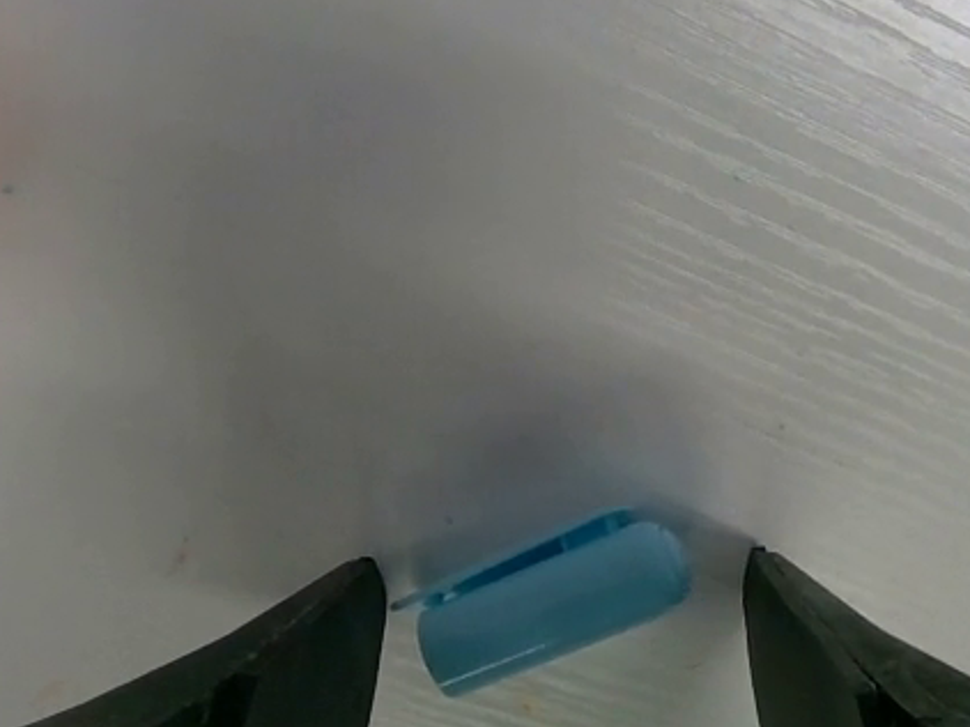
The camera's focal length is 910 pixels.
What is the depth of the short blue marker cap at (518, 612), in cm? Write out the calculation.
Actual span: about 4.5 cm
Edge pixels: (421, 654), (681, 544)
Span in the image = sqrt((681 - 421)^2 + (654 - 544)^2) = 282 px
Distance = focal length * actual span / span in the image = 910 * 4.5 / 282 = 14.5 cm
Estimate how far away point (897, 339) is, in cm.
14.0
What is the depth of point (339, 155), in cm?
12.8
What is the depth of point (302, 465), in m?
0.146
